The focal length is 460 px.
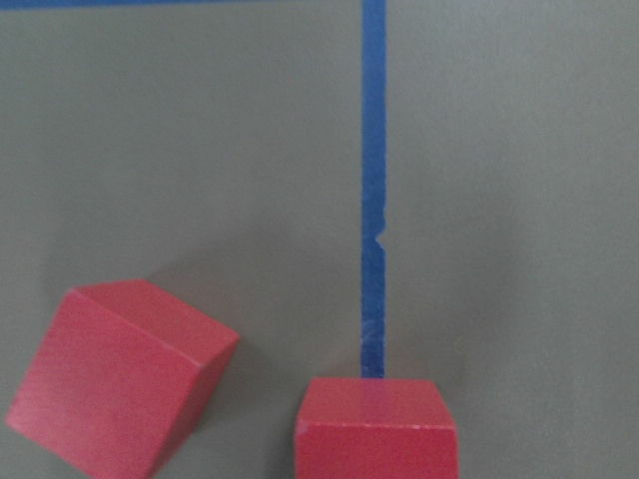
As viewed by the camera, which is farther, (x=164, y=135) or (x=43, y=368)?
(x=164, y=135)

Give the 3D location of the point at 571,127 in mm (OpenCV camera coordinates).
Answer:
(102, -45, 185)

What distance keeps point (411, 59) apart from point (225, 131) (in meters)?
0.083

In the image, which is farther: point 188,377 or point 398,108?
point 398,108

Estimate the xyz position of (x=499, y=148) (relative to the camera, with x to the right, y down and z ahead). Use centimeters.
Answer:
(7.3, -3.7, 18.7)

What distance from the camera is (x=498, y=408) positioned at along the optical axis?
187 mm

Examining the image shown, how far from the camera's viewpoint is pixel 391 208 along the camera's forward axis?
0.190 metres

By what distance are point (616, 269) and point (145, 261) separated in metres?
0.195

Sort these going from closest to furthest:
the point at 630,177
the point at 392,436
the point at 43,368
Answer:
the point at 392,436
the point at 43,368
the point at 630,177

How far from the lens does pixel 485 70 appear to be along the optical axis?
0.617 feet

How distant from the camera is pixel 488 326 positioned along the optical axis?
18.7 cm

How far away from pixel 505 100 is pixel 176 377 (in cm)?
16.2

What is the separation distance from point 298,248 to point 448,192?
6.6 cm

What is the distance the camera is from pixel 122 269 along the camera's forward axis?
0.654 ft

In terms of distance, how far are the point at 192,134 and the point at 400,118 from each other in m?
0.089

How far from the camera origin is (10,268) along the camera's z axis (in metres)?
0.203

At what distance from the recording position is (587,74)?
18.5cm

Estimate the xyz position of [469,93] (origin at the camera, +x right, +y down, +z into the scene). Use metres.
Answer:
(0.061, -0.059, 0.188)

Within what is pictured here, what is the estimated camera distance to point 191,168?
197mm

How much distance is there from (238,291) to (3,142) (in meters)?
0.125

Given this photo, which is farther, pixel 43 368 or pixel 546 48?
pixel 546 48

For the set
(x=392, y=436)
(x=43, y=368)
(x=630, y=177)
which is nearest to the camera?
(x=392, y=436)

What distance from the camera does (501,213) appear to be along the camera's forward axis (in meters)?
0.187
